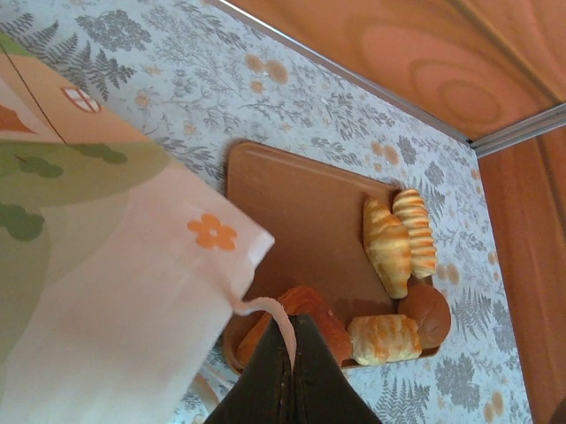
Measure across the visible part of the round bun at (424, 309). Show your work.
True size ~ 8.7 cm
Edges: (408, 287), (444, 338)
Size in the image = sqrt((444 - 408)**2 + (338 - 287)**2) = 62 px
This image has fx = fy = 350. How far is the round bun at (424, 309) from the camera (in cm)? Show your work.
Distance = focal length * true size / size in the image = 350 * 8.7 / 62 = 49.1 cm
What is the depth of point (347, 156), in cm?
55.4
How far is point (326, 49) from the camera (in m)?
0.61
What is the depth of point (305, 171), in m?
0.48
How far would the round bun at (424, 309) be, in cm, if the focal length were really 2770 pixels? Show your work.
Distance = focal length * true size / size in the image = 2770 * 8.7 / 62 = 388.7 cm
